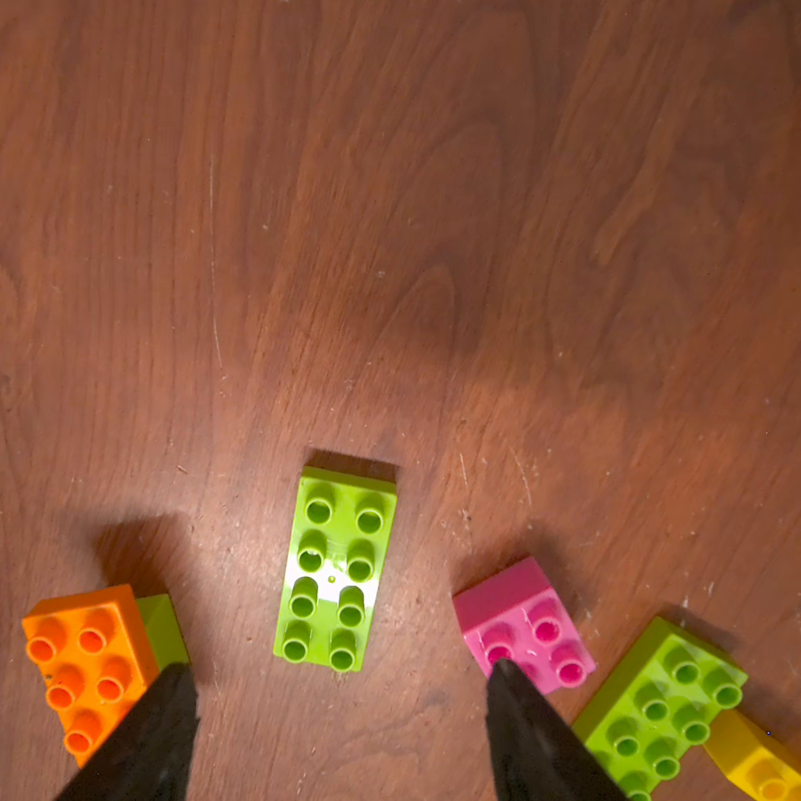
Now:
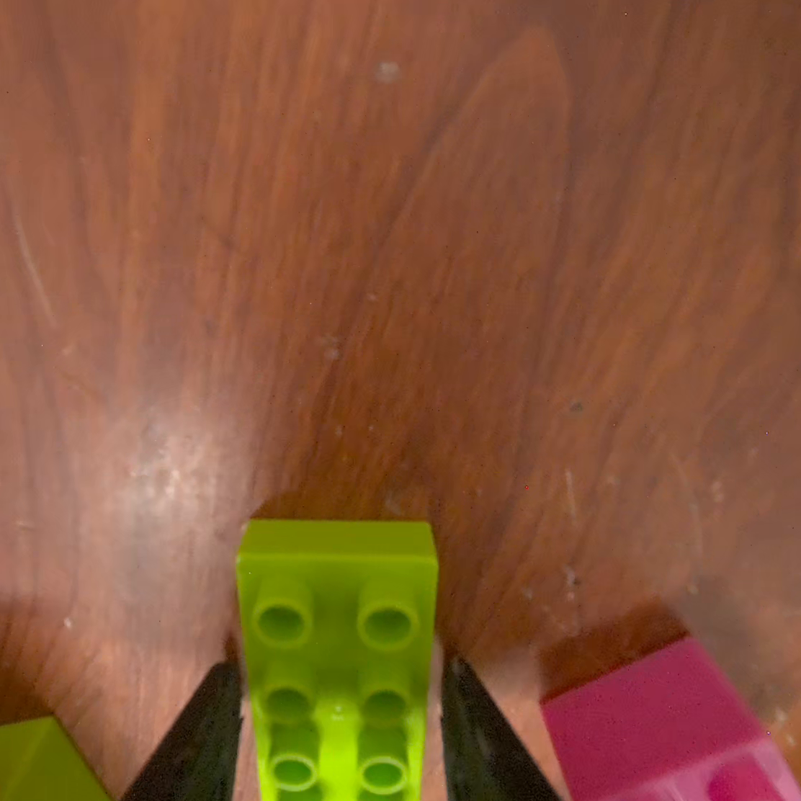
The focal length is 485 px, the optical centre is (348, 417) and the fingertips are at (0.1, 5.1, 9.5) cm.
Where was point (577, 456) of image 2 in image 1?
[465, 447]
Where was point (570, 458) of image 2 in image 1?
[461, 448]
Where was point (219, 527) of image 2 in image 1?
[284, 475]
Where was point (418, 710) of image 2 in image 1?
[376, 578]
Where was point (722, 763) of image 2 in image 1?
[536, 602]
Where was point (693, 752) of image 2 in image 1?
[523, 597]
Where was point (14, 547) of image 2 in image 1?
[171, 482]
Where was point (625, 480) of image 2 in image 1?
[490, 461]
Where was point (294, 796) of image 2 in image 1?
[299, 625]
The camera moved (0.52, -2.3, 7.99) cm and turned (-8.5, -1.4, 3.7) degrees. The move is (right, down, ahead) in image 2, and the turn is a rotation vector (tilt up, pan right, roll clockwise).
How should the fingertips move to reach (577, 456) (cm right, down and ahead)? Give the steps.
Match in image 1: (465, 447)
Lens distortion: small
With the camera's turn undone = (465, 447) rotated by (8.5, 1.4, -3.7) degrees = (477, 367)
Parallax in x = 477 - 577 = -100 px
Pixels from centre = 477 - 348 = 129 px
Depth = (focal length · move right - pixels from centre · move ahead) / parallax = (485 · 0.52 - 129 · 7.99) / (-100) = (252.2 - 1030.71) / (-100) = -778.51 / (-100) = 7.8 cm
Right of the camera = (x - centre x) · depth / focal length = (577 - 348) · 7.8 / 485 = 3.7 cm
Down from the camera = (y - centre y) · depth / focal length = (456 - 417) · 7.8 / 485 = 0.6 cm
From the fingertips = (right, down, depth) - fingertips = (3.7, 0.6, 7.8) - (0.1, 5.1, 9.5) = (3.6, -4.5, -1.7) cm
Between the fingers? no
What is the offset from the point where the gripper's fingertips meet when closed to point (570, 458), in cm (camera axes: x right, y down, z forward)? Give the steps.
Match in image 1: (461, 448)
Lens distortion: small
With the camera's turn undone = (461, 448) rotated by (8.5, 1.4, -3.7) degrees = (473, 368)
Parallax in x = 473 - 570 = -97 px
Pixels from centre = 473 - 348 = 125 px
Depth = (focal length · move right - pixels from centre · move ahead) / parallax = (485 · 0.52 - 125 · 7.99) / (-97) = (252.2 - 998.75) / (-97) = -746.55 / (-97) = 7.7 cm
Right of the camera = (x - centre x) · depth / focal length = (570 - 348) · 7.7 / 485 = 3.5 cm
Down from the camera = (y - centre y) · depth / focal length = (458 - 417) · 7.7 / 485 = 0.7 cm
From the fingertips = (right, down, depth) - fingertips = (3.5, 0.7, 7.7) - (0.1, 5.1, 9.5) = (3.4, -4.4, -1.8) cm
Between the fingers? no
